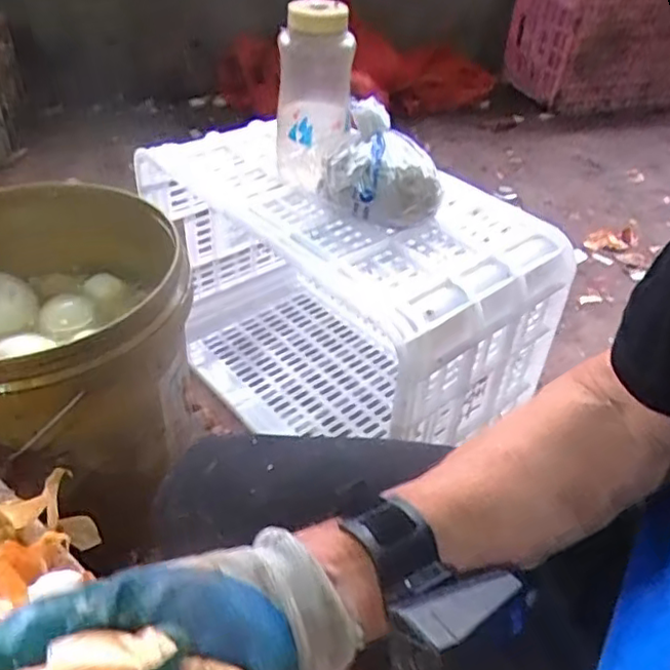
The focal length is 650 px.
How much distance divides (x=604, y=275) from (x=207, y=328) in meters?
0.803

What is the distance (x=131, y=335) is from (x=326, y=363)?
51.4 centimetres

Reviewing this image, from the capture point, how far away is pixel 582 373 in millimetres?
374

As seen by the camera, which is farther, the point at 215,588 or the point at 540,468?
the point at 540,468

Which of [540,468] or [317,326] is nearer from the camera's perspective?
[540,468]

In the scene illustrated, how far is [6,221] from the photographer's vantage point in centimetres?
74.7

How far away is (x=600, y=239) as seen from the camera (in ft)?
4.620

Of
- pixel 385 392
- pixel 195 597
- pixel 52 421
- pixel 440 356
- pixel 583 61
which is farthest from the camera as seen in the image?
pixel 583 61

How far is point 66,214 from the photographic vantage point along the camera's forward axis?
784 millimetres

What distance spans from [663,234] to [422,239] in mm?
1012

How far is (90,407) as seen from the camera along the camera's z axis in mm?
588

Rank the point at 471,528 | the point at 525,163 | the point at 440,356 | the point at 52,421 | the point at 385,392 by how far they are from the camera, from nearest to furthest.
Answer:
1. the point at 471,528
2. the point at 52,421
3. the point at 440,356
4. the point at 385,392
5. the point at 525,163

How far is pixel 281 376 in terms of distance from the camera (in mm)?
1045

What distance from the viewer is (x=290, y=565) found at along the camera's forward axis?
0.291 metres

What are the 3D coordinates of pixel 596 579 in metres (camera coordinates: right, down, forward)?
(0.150, 0.140, 0.381)

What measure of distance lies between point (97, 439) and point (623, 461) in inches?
19.15

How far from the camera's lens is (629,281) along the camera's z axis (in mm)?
1318

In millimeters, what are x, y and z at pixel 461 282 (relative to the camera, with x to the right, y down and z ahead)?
(131, -54, 672)

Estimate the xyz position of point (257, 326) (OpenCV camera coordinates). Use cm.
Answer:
(-13.7, -1.5, 113.6)

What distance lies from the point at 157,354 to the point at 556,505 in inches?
16.49

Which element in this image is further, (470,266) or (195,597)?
(470,266)

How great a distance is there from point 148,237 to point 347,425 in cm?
39.2

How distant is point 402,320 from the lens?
2.041ft
